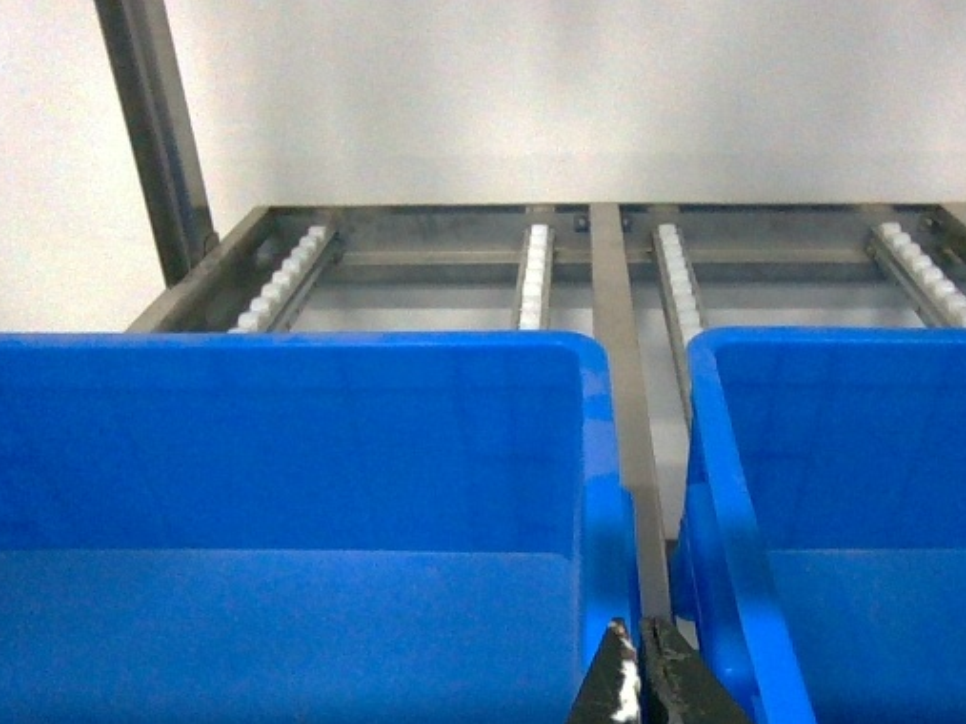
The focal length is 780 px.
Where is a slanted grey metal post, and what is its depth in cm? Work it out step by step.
Position in the image: (153, 130)
Edges: (132, 143), (191, 129)
Span in pixels = √((191 − 132)² + (143 − 129)²) = 61 px
True span ≈ 6.5 cm
Distance = focal length × true span / span in pixels = 780 × 6.5 / 61 = 83.1 cm
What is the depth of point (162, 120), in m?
0.793
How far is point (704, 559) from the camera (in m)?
0.309
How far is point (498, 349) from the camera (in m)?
0.400
